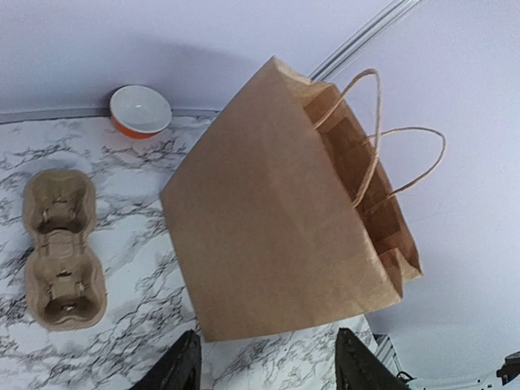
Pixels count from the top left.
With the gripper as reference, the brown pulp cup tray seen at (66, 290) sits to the left.
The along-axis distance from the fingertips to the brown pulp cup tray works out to 14.7 cm.
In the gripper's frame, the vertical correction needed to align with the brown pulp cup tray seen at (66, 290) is 14.1 cm down.
